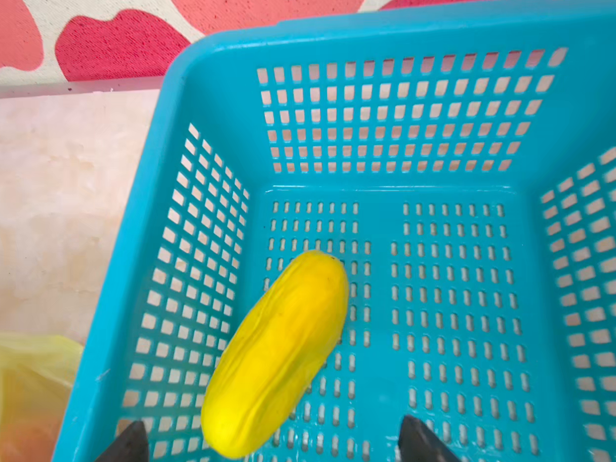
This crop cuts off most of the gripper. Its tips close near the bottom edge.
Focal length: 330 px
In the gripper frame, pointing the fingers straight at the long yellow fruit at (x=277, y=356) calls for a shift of 0.2 centimetres right and 3.4 centimetres down.
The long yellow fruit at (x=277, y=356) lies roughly 7.7 centimetres from the fingertips.
